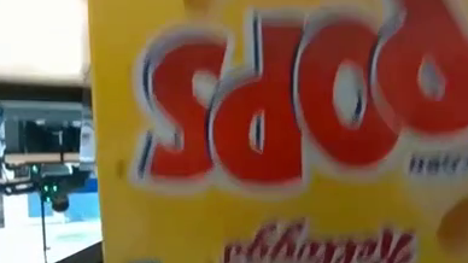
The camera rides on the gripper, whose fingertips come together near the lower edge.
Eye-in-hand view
(1) Operator here: in the gripper camera, should I jog up or down to aim at the box at (314, 104)? Format: JSON
Solution: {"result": "up"}
